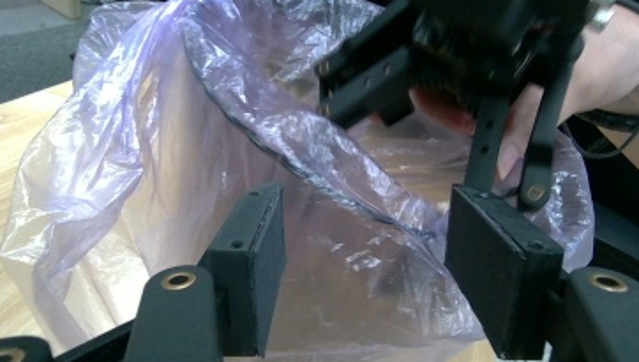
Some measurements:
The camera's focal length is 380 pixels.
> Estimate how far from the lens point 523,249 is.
66mm
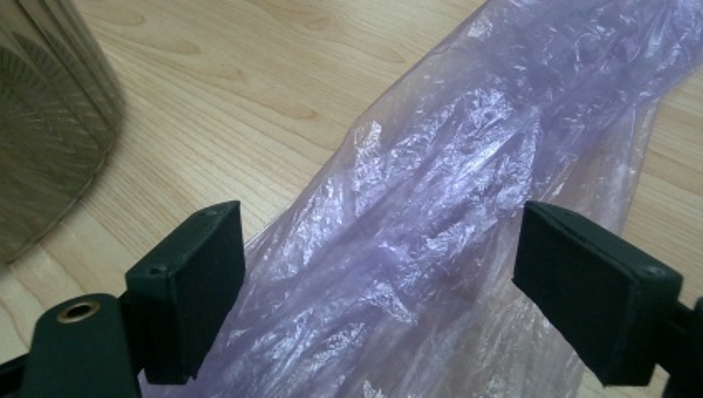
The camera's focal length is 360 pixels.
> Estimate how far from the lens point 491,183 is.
141mm
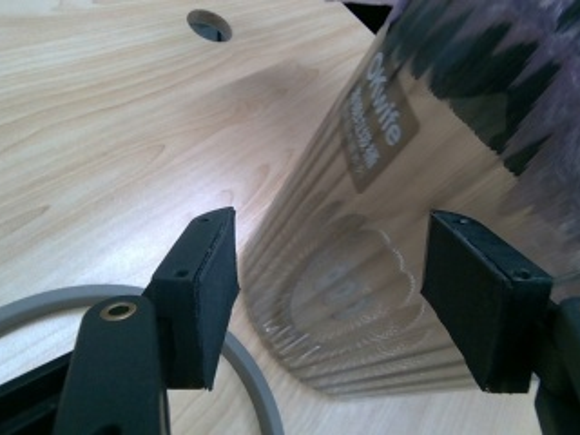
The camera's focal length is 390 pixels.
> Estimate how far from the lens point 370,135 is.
146mm
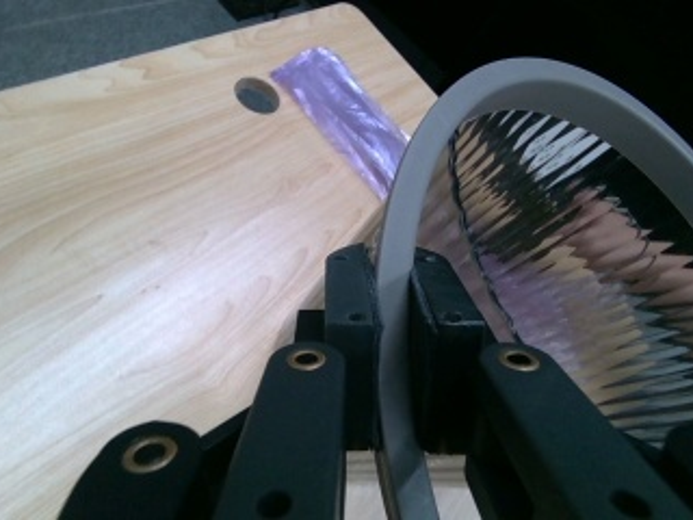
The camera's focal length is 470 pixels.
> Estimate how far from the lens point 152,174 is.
401mm
